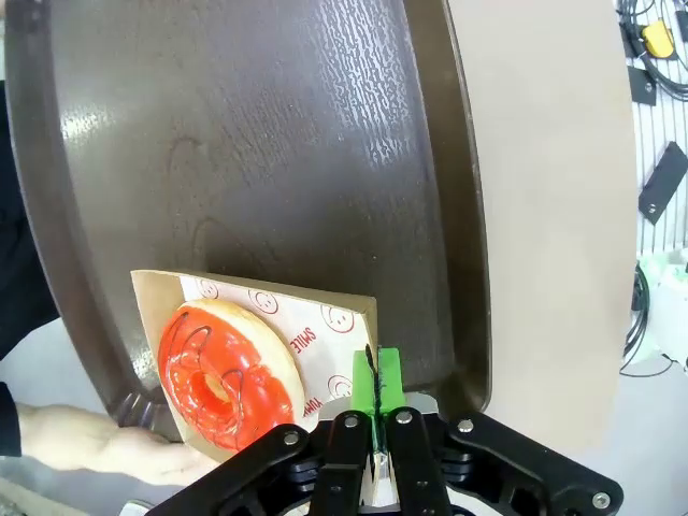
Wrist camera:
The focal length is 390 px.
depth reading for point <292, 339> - 6.7 in.
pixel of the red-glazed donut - <226, 377>
